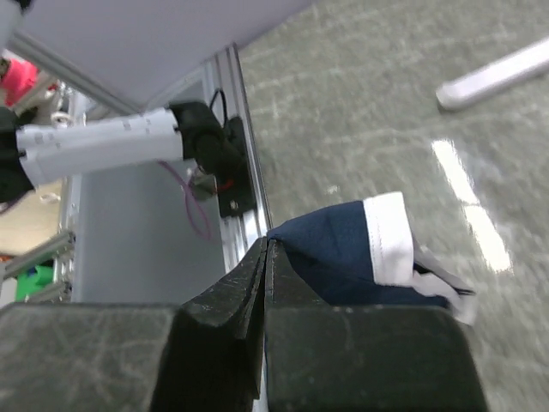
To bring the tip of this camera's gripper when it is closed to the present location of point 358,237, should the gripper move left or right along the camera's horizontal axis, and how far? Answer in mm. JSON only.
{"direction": "right", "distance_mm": 37}

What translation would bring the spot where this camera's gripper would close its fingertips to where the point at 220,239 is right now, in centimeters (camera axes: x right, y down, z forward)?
(-9.7, 4.2, 42.7)

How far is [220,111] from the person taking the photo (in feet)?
2.227

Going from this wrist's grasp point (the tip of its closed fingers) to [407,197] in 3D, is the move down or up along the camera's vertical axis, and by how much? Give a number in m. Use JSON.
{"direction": "up", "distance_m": 0.027}

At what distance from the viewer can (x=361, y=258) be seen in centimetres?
13.6

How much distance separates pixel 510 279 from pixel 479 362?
0.314ft

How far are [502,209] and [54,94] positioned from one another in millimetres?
1292

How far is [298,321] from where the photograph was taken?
3.3 cm

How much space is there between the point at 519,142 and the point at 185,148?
1.419 feet

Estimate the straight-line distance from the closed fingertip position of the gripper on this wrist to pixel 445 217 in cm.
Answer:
33.8

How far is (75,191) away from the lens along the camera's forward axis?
837mm

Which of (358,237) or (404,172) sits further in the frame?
(404,172)

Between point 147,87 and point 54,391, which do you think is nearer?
point 54,391

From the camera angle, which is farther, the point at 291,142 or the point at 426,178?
the point at 291,142

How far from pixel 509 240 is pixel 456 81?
0.214 m

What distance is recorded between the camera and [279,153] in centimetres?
57.6

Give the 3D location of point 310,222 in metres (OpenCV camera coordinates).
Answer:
(0.012, 0.008, 0.138)

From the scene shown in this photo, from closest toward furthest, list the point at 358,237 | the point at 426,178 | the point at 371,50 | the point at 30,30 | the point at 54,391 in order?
the point at 54,391 → the point at 358,237 → the point at 426,178 → the point at 371,50 → the point at 30,30

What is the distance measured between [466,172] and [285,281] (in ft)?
1.324

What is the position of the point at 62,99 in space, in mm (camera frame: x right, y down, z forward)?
(-697, -335, 1062)

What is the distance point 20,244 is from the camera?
0.859 metres

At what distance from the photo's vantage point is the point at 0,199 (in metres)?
0.398

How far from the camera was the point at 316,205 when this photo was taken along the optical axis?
0.509 m

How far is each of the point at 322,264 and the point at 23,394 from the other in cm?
11.1

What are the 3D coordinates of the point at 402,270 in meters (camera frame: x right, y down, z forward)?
(0.050, 0.027, 0.138)

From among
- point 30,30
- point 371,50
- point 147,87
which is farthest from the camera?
point 147,87

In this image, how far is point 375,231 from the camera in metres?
0.139
